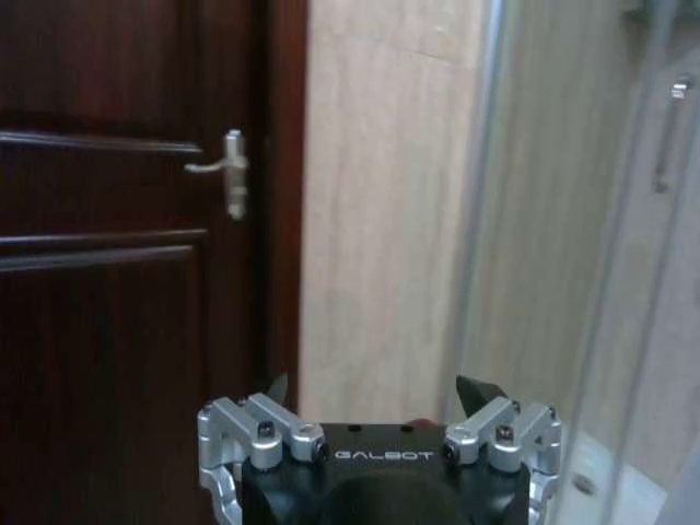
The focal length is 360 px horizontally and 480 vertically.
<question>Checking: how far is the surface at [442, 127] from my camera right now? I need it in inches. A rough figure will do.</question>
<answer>roughly 34 in</answer>
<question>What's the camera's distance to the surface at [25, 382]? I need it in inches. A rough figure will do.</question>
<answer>roughly 26 in</answer>
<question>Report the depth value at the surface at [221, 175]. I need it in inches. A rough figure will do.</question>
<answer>roughly 29 in</answer>
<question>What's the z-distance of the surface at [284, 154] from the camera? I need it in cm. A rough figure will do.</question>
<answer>roughly 68 cm</answer>
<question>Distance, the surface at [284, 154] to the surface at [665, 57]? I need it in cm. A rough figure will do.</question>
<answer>roughly 69 cm</answer>
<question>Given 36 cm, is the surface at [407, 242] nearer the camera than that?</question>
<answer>no</answer>
